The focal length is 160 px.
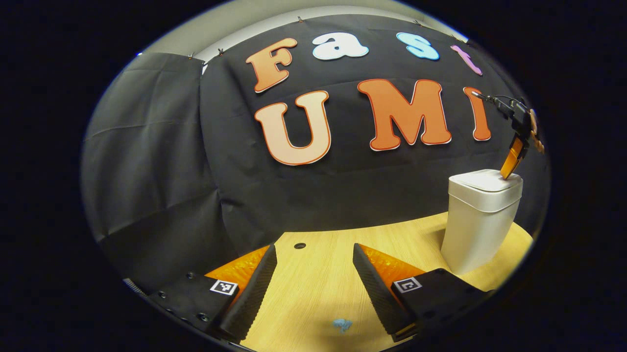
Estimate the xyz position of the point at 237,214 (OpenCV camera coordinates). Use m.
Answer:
(-0.359, 0.189, 0.673)

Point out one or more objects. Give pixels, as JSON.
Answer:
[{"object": "tall white plastic garbage bin", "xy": [477, 225]}, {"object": "small blue crumpled paper", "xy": [342, 324]}]

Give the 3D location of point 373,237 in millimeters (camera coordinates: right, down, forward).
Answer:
(255, 281, 589)

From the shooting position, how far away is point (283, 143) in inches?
24.25

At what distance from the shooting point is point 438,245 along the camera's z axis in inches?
15.28

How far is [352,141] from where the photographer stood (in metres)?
0.56

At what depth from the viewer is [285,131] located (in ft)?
1.97

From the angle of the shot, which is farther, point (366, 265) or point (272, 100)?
point (272, 100)

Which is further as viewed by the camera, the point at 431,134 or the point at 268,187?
the point at 268,187

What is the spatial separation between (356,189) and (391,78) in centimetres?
54.0

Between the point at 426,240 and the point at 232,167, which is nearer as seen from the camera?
the point at 426,240

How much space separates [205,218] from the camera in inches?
21.55

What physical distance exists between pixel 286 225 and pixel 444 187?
2.517ft

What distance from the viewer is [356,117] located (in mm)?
534

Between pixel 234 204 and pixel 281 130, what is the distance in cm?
43.4

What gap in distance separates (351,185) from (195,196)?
0.66 metres

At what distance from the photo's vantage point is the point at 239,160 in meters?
0.65

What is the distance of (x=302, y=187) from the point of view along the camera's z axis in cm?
67.0
